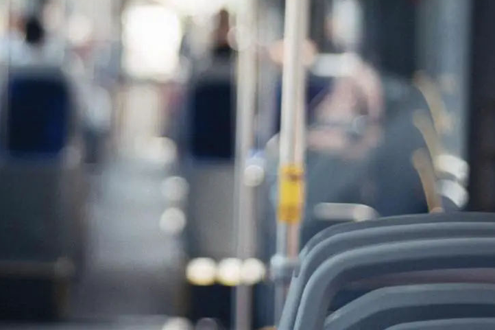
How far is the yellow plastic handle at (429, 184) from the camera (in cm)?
435.4
